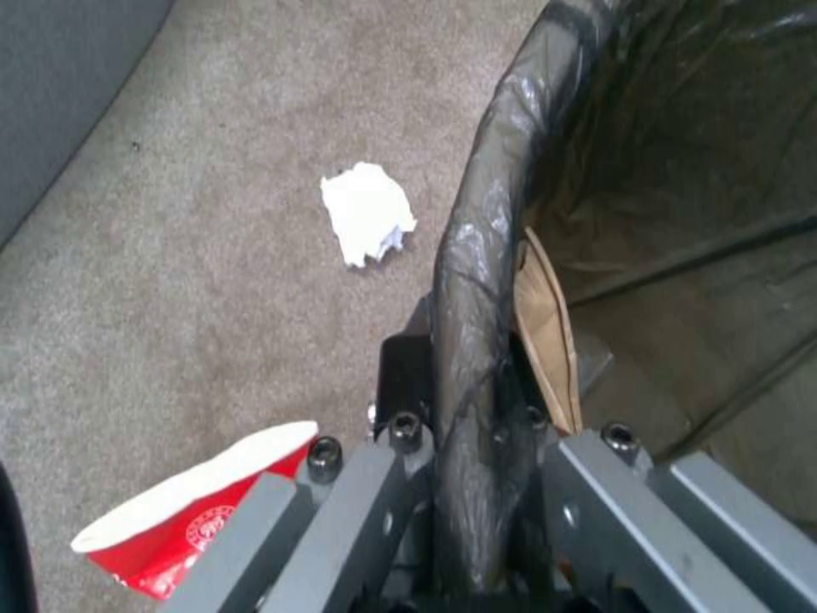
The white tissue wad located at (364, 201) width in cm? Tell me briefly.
Probably around 9.1 centimeters.
